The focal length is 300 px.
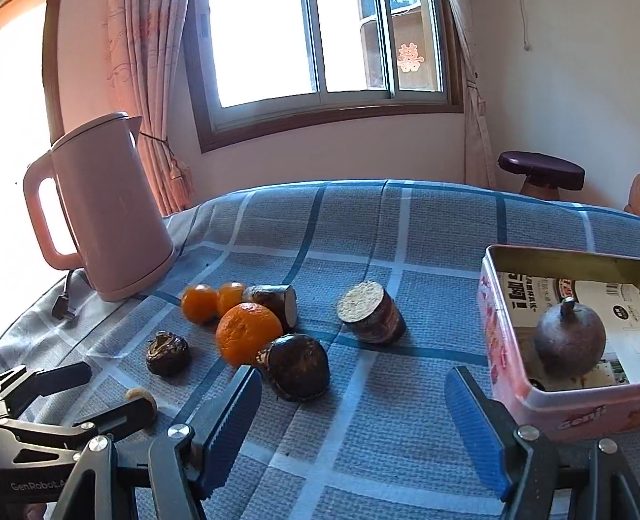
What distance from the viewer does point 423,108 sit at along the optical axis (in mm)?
1659

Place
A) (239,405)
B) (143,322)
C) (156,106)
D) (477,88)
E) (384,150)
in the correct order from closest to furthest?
(239,405) → (143,322) → (156,106) → (384,150) → (477,88)

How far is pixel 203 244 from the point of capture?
1.284 ft

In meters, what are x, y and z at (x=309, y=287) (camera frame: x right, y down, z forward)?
(-0.010, 0.026, 0.287)

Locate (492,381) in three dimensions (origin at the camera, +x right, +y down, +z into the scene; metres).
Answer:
(0.107, 0.075, 0.156)

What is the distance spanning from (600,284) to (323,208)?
316 millimetres

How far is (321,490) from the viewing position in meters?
0.120

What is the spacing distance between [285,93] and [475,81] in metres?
1.497

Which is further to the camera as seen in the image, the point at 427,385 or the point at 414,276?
the point at 414,276

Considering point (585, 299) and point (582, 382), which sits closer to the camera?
point (582, 382)

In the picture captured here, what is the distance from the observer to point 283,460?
5.50 inches

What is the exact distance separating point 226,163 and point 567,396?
121.7 centimetres

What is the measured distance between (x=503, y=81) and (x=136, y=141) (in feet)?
8.219

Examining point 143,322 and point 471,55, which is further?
point 471,55

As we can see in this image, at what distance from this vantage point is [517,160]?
1.489 m

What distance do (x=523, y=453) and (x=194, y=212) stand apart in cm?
49.0

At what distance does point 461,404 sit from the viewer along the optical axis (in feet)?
0.289

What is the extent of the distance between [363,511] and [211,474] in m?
0.092

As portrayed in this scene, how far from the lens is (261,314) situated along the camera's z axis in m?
0.200

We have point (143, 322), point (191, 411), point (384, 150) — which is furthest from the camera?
point (384, 150)

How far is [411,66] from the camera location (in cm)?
164.5

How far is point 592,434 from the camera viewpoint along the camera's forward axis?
9.7cm

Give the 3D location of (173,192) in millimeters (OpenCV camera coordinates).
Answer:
(-492, -231, 911)
